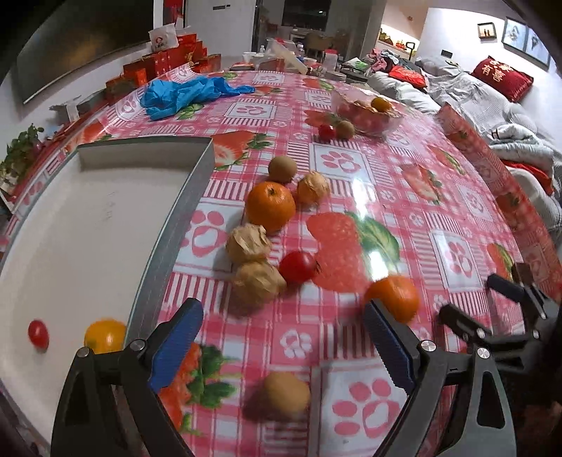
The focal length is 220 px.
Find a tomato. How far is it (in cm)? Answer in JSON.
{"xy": [297, 267], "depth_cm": 13.4}
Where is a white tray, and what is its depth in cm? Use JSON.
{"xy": [104, 230], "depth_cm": 14.4}
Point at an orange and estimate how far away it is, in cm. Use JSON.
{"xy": [397, 292], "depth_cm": 11.9}
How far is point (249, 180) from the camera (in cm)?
20.0
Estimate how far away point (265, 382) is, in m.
0.093
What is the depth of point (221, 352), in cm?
11.5
